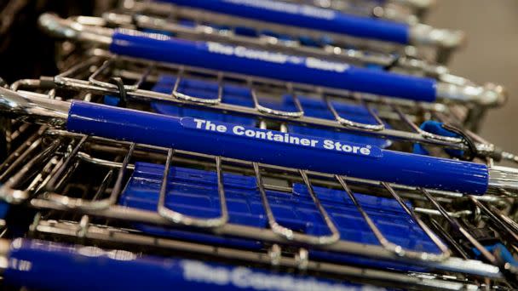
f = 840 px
Let me know the length of the glossy blue plastic seen at 279,151. Give it in mm. Format: JSON
=> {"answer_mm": 386}
Along the viewing direction, how far away is the shopping cart seen at 282,69, in mm? Format: JSON
=> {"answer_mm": 939}
Estimate depth: the glossy blue plastic seen at 279,151. Give it in mm. Format: JSON
=> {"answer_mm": 770}
